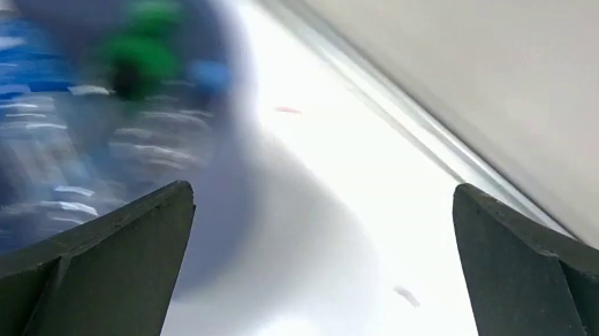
Q1. How far does the blue-labelled bottle @ x=20, y=106 lie from the point of view of this shot, in centimeters? Just the number.
A1. 36.2

Q2. Determine how far the end effector tips are from the blue label @ x=9, y=60. I need it in centimeters. Just the number.
A2. 34.1

Q3. How far should the hand move laterally to line up with the blue-labelled bottle @ x=20, y=106, in centimeters? Just the number. Use signs: + is right.
A3. -25.3

